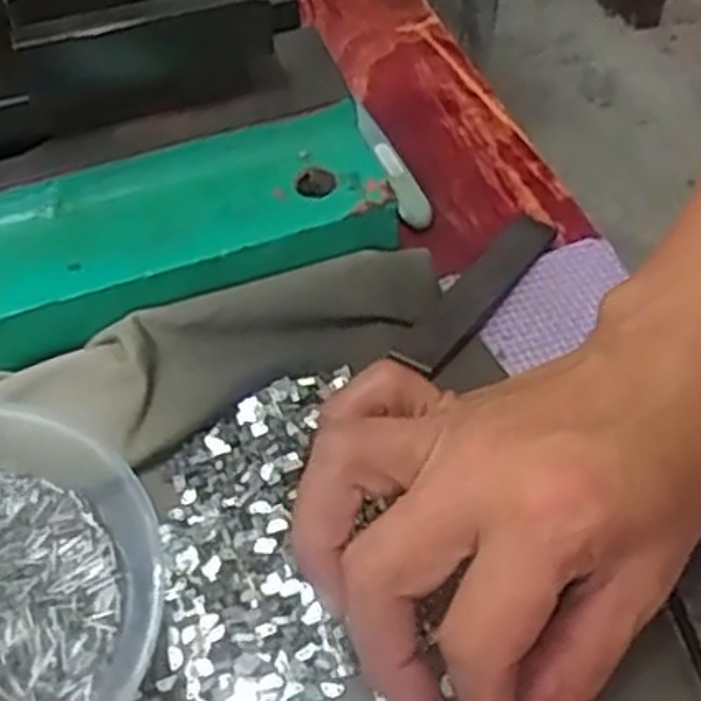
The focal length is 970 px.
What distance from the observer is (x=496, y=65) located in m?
1.62

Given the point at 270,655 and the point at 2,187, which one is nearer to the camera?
the point at 270,655

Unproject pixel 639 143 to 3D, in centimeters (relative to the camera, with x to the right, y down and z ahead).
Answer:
(44.9, -32.4, 151.3)

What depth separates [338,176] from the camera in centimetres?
34.8

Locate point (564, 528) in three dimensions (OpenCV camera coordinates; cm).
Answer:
(5.1, 4.3, 23.5)

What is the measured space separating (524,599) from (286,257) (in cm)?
15.4

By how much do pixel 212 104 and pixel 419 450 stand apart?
166 millimetres

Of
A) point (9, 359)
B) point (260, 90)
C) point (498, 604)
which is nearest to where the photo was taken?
point (498, 604)

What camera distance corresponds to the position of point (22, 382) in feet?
1.06

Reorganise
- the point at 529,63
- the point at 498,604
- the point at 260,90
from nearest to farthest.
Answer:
the point at 498,604, the point at 260,90, the point at 529,63

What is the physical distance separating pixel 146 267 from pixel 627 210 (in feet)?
3.96

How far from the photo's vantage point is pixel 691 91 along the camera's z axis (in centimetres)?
161.6

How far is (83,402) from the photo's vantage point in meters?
0.32

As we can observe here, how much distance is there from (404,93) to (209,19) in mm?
163

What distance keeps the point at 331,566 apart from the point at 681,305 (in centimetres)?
12.9

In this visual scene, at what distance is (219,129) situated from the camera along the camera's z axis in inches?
13.81

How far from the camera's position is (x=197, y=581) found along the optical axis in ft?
0.99

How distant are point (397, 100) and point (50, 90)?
0.19 meters

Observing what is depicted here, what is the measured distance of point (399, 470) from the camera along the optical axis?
10.12 inches

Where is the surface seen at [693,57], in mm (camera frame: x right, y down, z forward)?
(592, -507, 1678)

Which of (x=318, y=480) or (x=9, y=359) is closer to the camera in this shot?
(x=318, y=480)

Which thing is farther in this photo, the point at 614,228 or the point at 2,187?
the point at 614,228

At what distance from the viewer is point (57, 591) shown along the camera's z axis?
0.28 meters
